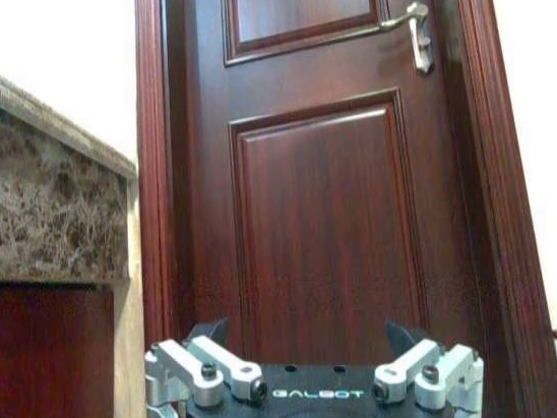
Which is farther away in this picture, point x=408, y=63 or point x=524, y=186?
Point x=408, y=63
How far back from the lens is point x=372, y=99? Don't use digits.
Eight hundred eighty-two millimetres
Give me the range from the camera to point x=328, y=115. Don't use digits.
Eight hundred ninety-seven millimetres
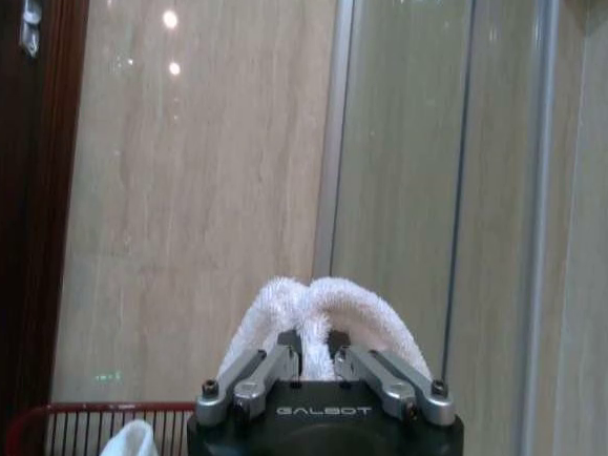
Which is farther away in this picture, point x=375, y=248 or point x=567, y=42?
Point x=567, y=42
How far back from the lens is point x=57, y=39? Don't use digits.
Six hundred fifteen millimetres
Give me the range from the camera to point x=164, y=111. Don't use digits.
Six hundred ninety-five millimetres
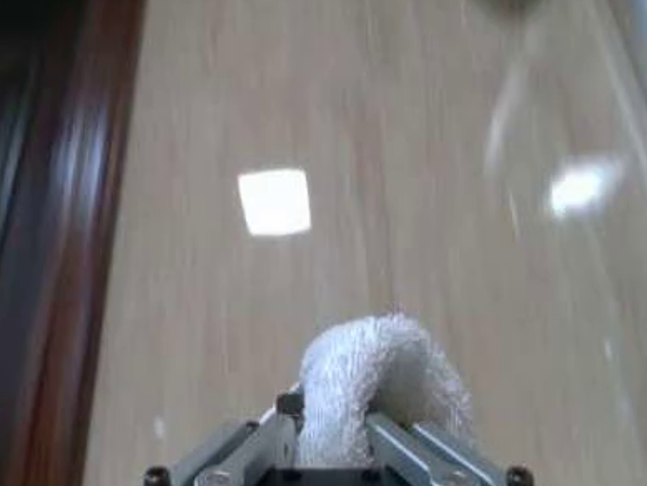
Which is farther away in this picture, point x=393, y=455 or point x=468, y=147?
Point x=468, y=147
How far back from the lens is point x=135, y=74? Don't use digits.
Five hundred thirty-eight millimetres
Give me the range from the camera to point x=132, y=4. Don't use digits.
Five hundred seventy-four millimetres
